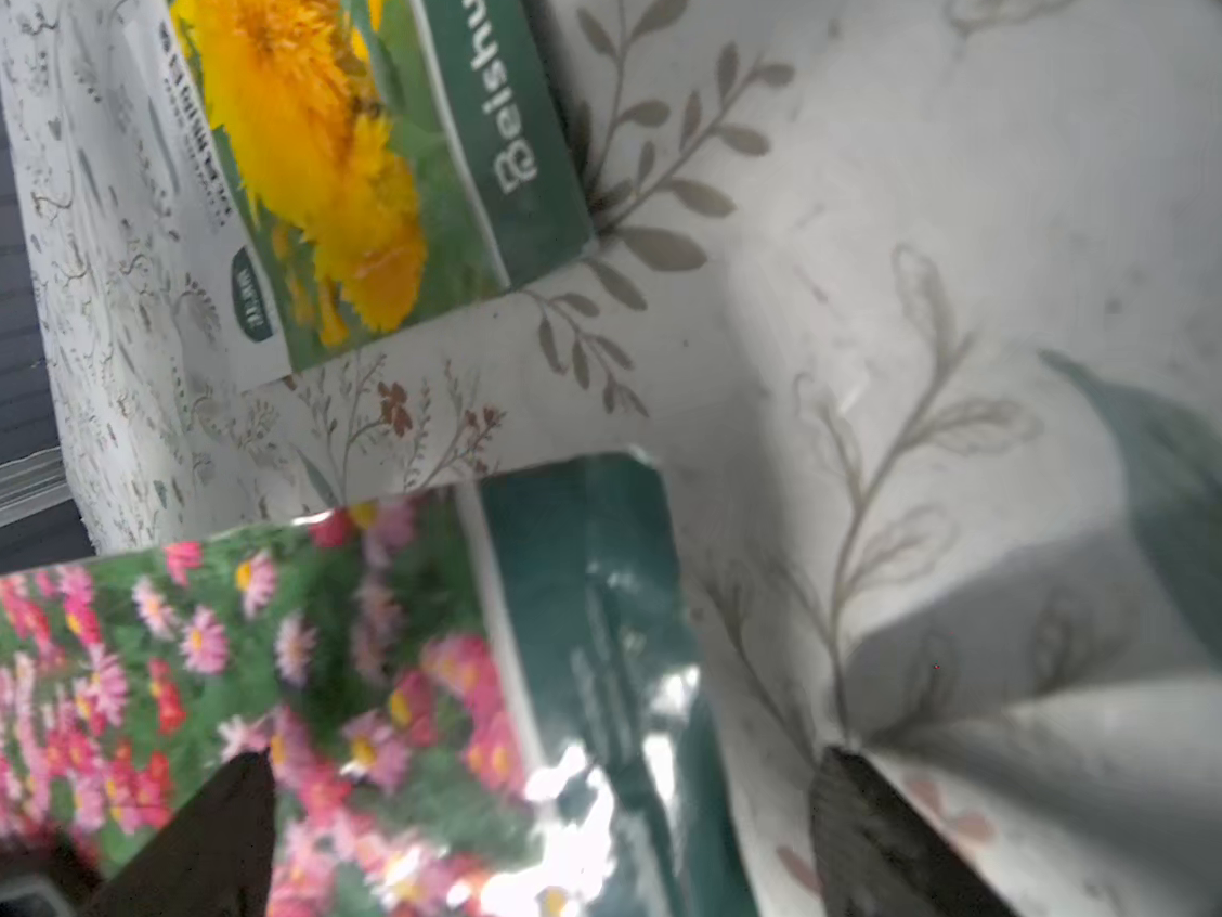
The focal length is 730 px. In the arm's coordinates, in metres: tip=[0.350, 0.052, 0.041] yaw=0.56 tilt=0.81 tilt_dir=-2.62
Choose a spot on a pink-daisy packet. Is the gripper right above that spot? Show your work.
Pink-daisy packet: pixel (390, 708)
Spot straight below the gripper: (715, 651)
Offset right in the picture ≈ -0.032 m
Offset up in the picture ≈ -0.007 m
Picture right, in the arm's axes = (cos(yaw), sin(yaw)) = (cos(0.56), sin(0.56)) = (0.847, 0.531)
Picture up, in the arm's axes = (-sin(yaw), cos(yaw)) = (-0.531, 0.847)
Move = offset right × picture right + offset up × picture up = -0.032 × (0.847, 0.531) + (-0.007) × (-0.531, 0.847) = (-0.023, -0.023) m
New position = tip + move = (0.350, 0.052) + (-0.023, -0.023) = (0.327, 0.029) m
Distance to move = √((-0.023)² + (-0.023)²) = 0.033 m
Lined up (within 0.02 m)? 0.033 ≥ 0.02, so no
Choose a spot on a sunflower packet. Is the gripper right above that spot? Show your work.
Sunflower packet: pixel (322, 79)
Spot straight below the gripper: (715, 651)
Offset right in the picture ≈ -0.102 m
Offset up in the picture ≈ 0.075 m
Picture right, in the arm's axes = (cos(yaw), sin(yaw)) = (cos(0.56), sin(0.56)) = (0.847, 0.531)
Picture up, in the arm's axes = (-sin(yaw), cos(yaw)) = (-0.531, 0.847)
Move = offset right × picture right + offset up × picture up = -0.102 × (0.847, 0.531) + 0.075 × (-0.531, 0.847) = (-0.126, 0.009) m
New position = tip + move = (0.350, 0.052) + (-0.126, 0.009) = (0.224, 0.061) m
Distance to move = √((-0.126)² + 0.009²) = 0.126 m
Lined up (within 0.02 m)? 0.126 ≥ 0.02, so no
